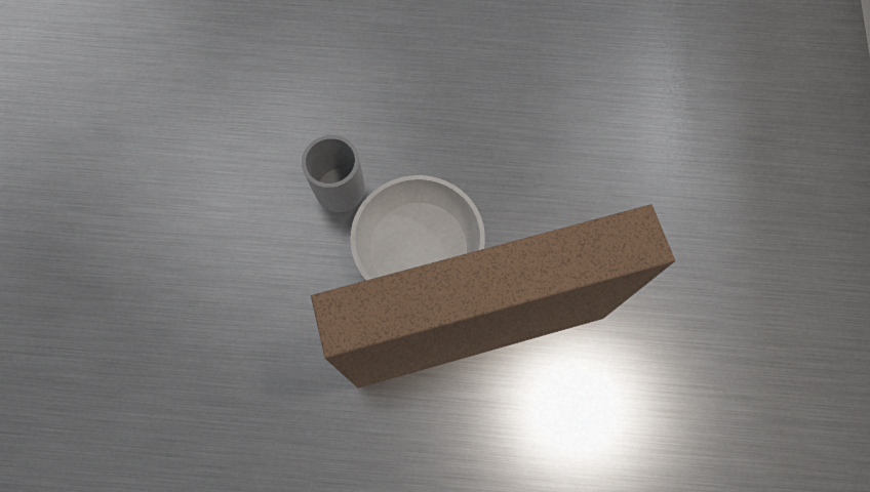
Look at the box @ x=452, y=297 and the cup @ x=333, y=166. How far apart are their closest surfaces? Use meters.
0.118 m
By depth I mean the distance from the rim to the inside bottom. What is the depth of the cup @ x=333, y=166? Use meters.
0.057 m
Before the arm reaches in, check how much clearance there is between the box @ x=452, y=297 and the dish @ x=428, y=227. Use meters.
0.008 m
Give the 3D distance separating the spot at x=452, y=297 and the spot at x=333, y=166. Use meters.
0.255 m
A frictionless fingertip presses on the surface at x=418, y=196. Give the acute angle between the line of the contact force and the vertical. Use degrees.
60°
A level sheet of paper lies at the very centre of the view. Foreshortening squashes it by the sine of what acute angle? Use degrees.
72°
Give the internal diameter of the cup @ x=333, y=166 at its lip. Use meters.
0.041 m
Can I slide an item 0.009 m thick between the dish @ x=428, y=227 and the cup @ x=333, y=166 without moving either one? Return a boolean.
true
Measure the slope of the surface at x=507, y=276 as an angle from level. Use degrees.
0°
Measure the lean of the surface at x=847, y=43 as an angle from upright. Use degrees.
90°
